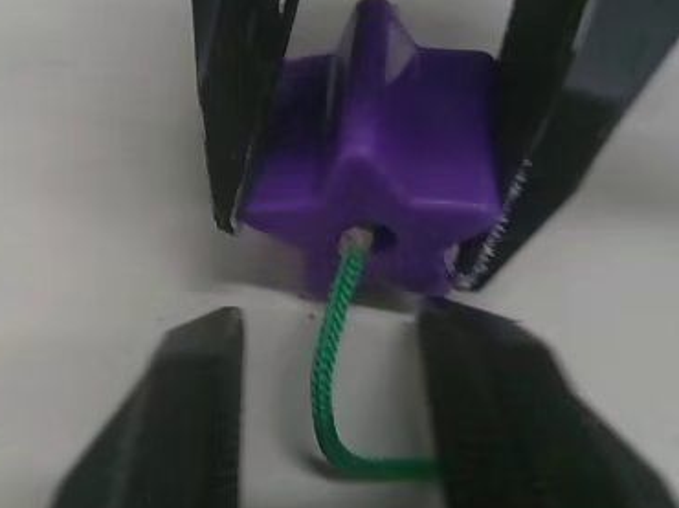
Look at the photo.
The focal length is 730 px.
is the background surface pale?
Yes, it's pale
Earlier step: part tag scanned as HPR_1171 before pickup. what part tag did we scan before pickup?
HPR_1171
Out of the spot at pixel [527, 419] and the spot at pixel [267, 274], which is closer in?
The spot at pixel [527, 419]
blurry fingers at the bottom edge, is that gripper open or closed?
Open
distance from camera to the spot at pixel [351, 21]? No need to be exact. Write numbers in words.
Three inches
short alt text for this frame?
Green cord at a purple star-shaped piece
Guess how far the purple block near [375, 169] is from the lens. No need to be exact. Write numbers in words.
Three inches
